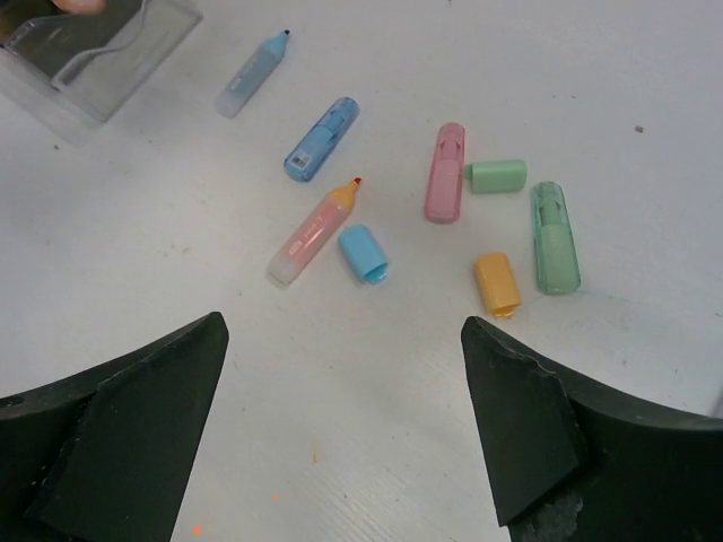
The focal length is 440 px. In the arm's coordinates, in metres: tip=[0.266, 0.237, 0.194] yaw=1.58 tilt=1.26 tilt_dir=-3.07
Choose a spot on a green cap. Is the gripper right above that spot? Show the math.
Green cap: pixel (505, 175)
Where the gripper would land: (399, 388)
Gap right in the image ≈ 0.083 m
Gap up in the image ≈ 0.149 m
Image right, in the arm's axes = (cos(yaw), sin(yaw)) = (cos(1.58), sin(1.58)) = (-0.009, 1.000)
Image up, in the arm's axes = (-sin(yaw), cos(yaw)) = (-1.000, -0.009)
Move = gap right × image right + gap up × image up = 0.083 × (-0.009, 1.000) + 0.149 × (-1.000, -0.009) = (-0.150, 0.082) m
New position = tip + move = (0.266, 0.237) + (-0.150, 0.082) = (0.116, 0.319) m
Length of the move = √((-0.150)² + 0.082²) = 0.171 m
Lined up (within 0.02 m)? 0.171 ≥ 0.02, so no
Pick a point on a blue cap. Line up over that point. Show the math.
Blue cap: pixel (365, 256)
Where the gripper would land: (399, 388)
Gap right in the image ≈ -0.021 m
Gap up in the image ≈ 0.092 m
Image right, in the arm's axes = (cos(yaw), sin(yaw)) = (cos(1.58), sin(1.58)) = (-0.009, 1.000)
Image up, in the arm's axes = (-sin(yaw), cos(yaw)) = (-1.000, -0.009)
Move = gap right × image right + gap up × image up = -0.021 × (-0.009, 1.000) + 0.092 × (-1.000, -0.009) = (-0.092, -0.022) m
New position = tip + move = (0.266, 0.237) + (-0.092, -0.022) = (0.174, 0.215) m
Length of the move = √((-0.092)² + (-0.022)²) = 0.095 m
Lined up before the move (within 0.02 m)? 0.095 ≥ 0.02, so no
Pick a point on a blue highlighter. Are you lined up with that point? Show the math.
Blue highlighter: pixel (310, 155)
Where the gripper would land: (399, 388)
Gap right in the image ≈ -0.068 m
Gap up in the image ≈ 0.187 m
Image right, in the arm's axes = (cos(yaw), sin(yaw)) = (cos(1.58), sin(1.58)) = (-0.009, 1.000)
Image up, in the arm's axes = (-sin(yaw), cos(yaw)) = (-1.000, -0.009)
Move = gap right × image right + gap up × image up = -0.068 × (-0.009, 1.000) + 0.187 × (-1.000, -0.009) = (-0.186, -0.070) m
New position = tip + move = (0.266, 0.237) + (-0.186, -0.070) = (0.080, 0.167) m
Length of the move = √((-0.186)² + (-0.070)²) = 0.199 m
Lined up (within 0.02 m)? 0.199 ≥ 0.02, so no
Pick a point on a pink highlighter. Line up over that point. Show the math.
Pink highlighter: pixel (443, 203)
Where the gripper would land: (399, 388)
Gap right in the image ≈ 0.037 m
Gap up in the image ≈ 0.133 m
Image right, in the arm's axes = (cos(yaw), sin(yaw)) = (cos(1.58), sin(1.58)) = (-0.009, 1.000)
Image up, in the arm's axes = (-sin(yaw), cos(yaw)) = (-1.000, -0.009)
Move = gap right × image right + gap up × image up = 0.037 × (-0.009, 1.000) + 0.133 × (-1.000, -0.009) = (-0.133, 0.036) m
New position = tip + move = (0.266, 0.237) + (-0.133, 0.036) = (0.133, 0.273) m
Length of the move = √((-0.133)² + 0.036²) = 0.138 m
Lined up before the move (within 0.02 m)? 0.138 ≥ 0.02, so no
